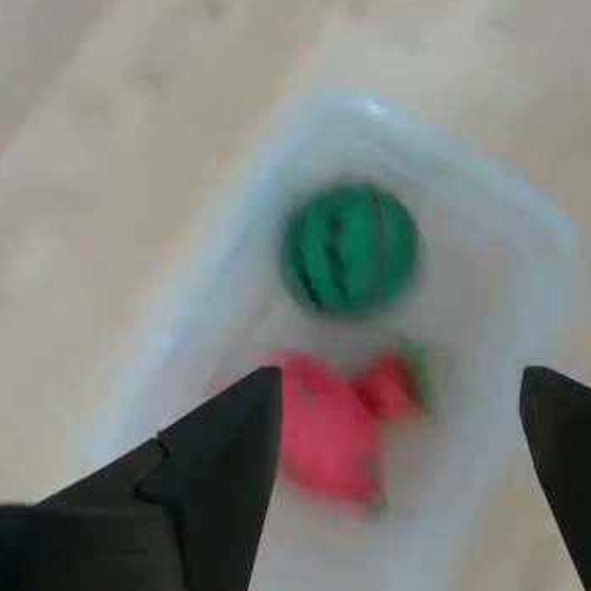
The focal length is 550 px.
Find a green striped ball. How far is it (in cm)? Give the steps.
Position in the image: (351, 249)
Edges: (286, 282), (411, 220)
Apparent span = sqrt((411 - 286)**2 + (282 - 220)**2) = 140 px
Actual span ~ 5.7 cm
Depth = focal length * actual span / apparent span = 550 * 5.7 / 140 = 22.4 cm
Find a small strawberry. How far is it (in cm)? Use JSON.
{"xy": [392, 384], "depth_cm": 24.1}
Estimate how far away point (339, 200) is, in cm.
22.0
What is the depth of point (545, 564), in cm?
26.6
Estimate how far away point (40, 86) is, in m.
0.27
